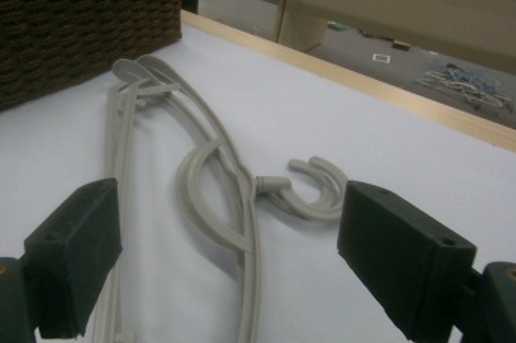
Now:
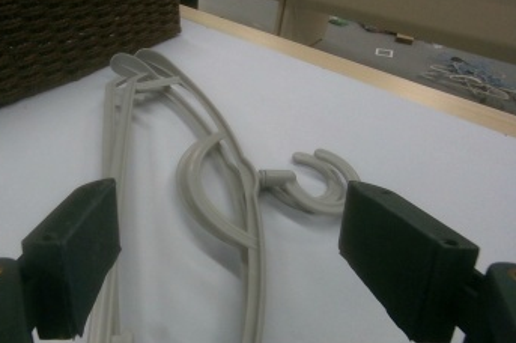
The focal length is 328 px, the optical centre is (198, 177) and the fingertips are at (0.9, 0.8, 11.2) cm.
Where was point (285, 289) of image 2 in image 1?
[279, 291]
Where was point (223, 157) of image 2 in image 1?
[221, 163]
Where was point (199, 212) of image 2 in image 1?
[198, 217]
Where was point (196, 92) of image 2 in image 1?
[196, 98]
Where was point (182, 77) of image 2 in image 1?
[183, 83]
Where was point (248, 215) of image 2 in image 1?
[245, 220]
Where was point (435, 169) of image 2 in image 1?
[425, 177]
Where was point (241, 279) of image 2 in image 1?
[237, 281]
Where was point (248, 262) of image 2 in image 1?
[244, 265]
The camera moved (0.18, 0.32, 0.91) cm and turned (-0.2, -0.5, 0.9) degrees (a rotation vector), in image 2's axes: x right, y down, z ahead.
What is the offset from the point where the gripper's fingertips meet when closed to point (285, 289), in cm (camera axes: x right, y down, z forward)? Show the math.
In image 1: (279, 291)
Lens distortion: small
Corrected for the turn = (279, 291) rotated by (0.2, 0.5, -0.9) degrees = (284, 289)
Parallax in x = 284 - 285 = -1 px, too small to triangulate
Depth by eye ≈ 20.0 cm
Right of the camera = (x - centre x) · depth / focal length = (285 - 198) · 20.0 / 328 = 5.3 cm
Down from the camera = (y - centre y) · depth / focal length = (289 - 177) · 20.0 / 328 = 6.8 cm
From the fingertips = (right, down, depth) - fingertips = (5.3, 6.8, 20.0) - (0.9, 0.8, 11.2) = (4.4, 6.0, 8.8) cm
Between the fingers? no
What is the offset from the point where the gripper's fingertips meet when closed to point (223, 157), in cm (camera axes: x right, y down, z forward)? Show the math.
In image 1: (221, 163)
Lens distortion: small
Corrected for the turn = (221, 163) rotated by (0.2, 0.5, -0.9) degrees = (224, 161)
Parallax in y = 161 - 157 = 4 px, too small to triangulate
Depth by eye ≈ 27.5 cm
Right of the camera = (x - centre x) · depth / focal length = (223 - 198) · 27.5 / 328 = 2.1 cm
Down from the camera = (y - centre y) · depth / focal length = (157 - 177) · 27.5 / 328 = -1.7 cm
From the fingertips = (right, down, depth) - fingertips = (2.1, -1.7, 27.5) - (0.9, 0.8, 11.2) = (1.2, -2.5, 16.3) cm
Between the fingers? no
